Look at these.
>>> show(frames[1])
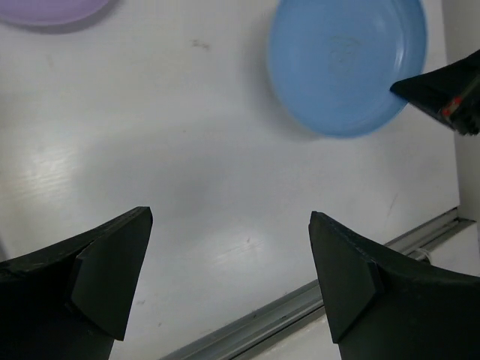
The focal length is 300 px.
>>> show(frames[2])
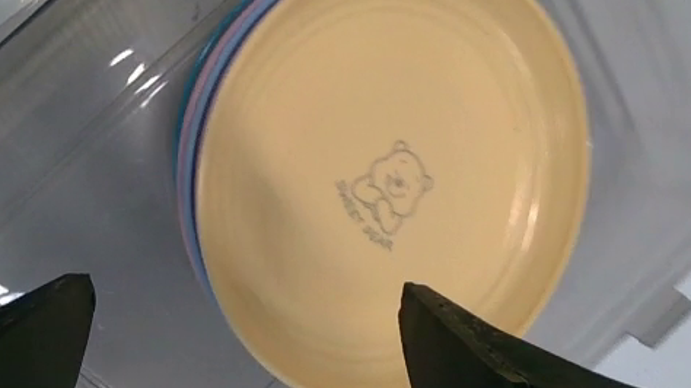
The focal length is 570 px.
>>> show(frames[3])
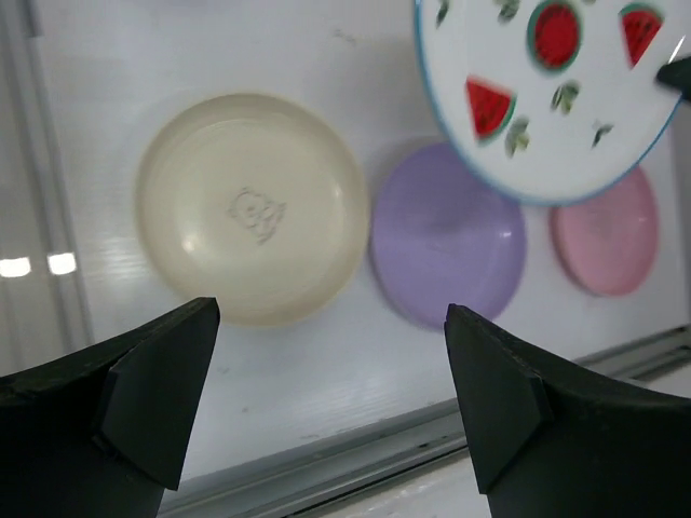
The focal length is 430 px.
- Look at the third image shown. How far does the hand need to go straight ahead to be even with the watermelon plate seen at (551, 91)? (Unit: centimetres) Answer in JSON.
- {"value_cm": 15.9}
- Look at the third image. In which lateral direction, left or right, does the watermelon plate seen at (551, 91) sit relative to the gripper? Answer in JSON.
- {"value": "right"}
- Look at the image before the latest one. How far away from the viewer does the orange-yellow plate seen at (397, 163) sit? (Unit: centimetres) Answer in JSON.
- {"value_cm": 26.9}
